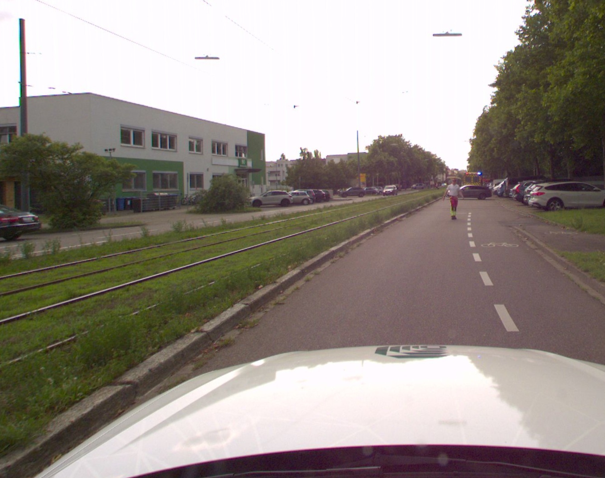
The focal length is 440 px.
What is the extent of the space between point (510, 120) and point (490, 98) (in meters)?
13.0

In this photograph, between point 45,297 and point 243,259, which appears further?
point 243,259

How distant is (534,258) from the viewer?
7815 mm

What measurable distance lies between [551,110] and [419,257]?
45.5 feet

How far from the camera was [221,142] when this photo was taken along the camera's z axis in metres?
54.2

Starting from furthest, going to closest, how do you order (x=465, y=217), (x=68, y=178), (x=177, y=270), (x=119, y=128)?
(x=119, y=128) → (x=68, y=178) → (x=465, y=217) → (x=177, y=270)

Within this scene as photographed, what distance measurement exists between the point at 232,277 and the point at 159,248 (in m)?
6.35

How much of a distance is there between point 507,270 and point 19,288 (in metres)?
8.25

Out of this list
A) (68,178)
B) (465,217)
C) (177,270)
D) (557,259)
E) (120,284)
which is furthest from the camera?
(68,178)

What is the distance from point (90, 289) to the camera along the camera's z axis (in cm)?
816

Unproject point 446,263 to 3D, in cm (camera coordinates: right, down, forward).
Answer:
(269, 47, 784)

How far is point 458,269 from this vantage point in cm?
730

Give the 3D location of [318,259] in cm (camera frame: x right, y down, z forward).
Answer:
(37, 37, 857)

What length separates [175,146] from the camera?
4706 cm

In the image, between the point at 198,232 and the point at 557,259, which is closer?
the point at 557,259

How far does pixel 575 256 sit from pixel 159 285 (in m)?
7.04

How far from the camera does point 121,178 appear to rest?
2605 centimetres

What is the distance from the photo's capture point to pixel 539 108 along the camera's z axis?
19.7 m

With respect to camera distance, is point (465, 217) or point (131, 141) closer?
point (465, 217)

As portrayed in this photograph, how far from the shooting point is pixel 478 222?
15863mm

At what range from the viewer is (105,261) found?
11.5 m

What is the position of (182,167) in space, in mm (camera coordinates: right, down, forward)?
(-11635, -7367, 48067)

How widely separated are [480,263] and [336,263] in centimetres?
272
